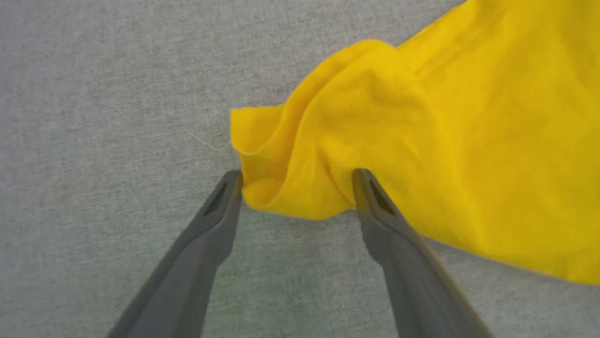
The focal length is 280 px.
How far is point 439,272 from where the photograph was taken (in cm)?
6.8

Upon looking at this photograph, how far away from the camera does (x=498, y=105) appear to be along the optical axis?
0.123 meters

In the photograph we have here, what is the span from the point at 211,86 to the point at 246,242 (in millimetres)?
71

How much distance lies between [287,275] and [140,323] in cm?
6.4

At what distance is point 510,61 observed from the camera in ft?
0.408

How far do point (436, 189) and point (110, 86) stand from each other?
15.3 centimetres

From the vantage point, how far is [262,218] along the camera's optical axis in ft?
0.376

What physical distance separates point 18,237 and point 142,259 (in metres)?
0.062

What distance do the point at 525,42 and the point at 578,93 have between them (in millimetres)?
32

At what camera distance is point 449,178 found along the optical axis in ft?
0.379

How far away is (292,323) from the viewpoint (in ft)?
0.363

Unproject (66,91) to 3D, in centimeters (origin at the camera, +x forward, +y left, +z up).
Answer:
(12.5, 11.3, 3.7)

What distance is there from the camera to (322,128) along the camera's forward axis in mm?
111

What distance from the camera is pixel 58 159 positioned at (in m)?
0.120

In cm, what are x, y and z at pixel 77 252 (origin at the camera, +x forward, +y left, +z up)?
(11.5, 9.7, -3.6)

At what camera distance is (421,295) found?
0.065 metres

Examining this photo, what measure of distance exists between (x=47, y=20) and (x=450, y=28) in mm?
202

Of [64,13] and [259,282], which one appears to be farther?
[64,13]

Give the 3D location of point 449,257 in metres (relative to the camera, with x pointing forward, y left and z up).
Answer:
(0.118, -0.062, -0.037)
